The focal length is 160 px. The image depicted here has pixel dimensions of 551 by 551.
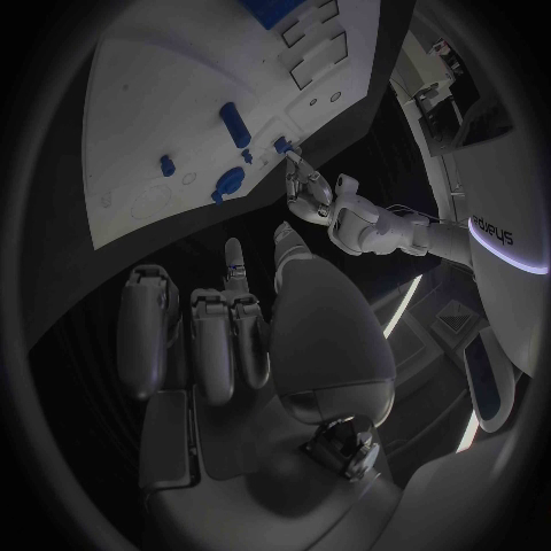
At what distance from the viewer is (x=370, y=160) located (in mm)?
1013

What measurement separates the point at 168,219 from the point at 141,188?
0.414 feet

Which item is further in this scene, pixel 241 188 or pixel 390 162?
pixel 390 162

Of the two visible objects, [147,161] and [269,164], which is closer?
[147,161]

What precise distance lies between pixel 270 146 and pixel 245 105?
0.442ft

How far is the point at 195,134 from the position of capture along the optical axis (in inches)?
4.58

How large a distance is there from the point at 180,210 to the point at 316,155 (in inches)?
18.27

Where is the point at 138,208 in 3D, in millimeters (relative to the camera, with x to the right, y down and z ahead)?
(-181, -72, 153)

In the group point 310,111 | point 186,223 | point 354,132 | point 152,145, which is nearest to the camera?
point 152,145

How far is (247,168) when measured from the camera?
28.6 cm

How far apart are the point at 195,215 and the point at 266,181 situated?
235 millimetres

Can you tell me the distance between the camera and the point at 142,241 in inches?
9.34

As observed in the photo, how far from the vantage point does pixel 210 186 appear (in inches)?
10.06

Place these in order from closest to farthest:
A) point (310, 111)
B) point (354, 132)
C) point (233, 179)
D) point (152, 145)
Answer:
point (152, 145)
point (310, 111)
point (233, 179)
point (354, 132)

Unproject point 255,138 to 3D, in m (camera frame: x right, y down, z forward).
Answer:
(-0.026, -0.170, 0.203)

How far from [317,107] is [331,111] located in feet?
0.213

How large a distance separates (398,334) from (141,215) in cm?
282.4

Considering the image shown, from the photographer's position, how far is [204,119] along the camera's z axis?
4.22 inches

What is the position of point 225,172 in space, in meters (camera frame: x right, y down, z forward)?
(-0.085, -0.148, 0.248)

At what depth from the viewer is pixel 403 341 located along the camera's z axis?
1.716 metres

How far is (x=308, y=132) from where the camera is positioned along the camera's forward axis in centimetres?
27.5

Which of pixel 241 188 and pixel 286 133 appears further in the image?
pixel 241 188

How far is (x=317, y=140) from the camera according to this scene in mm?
353
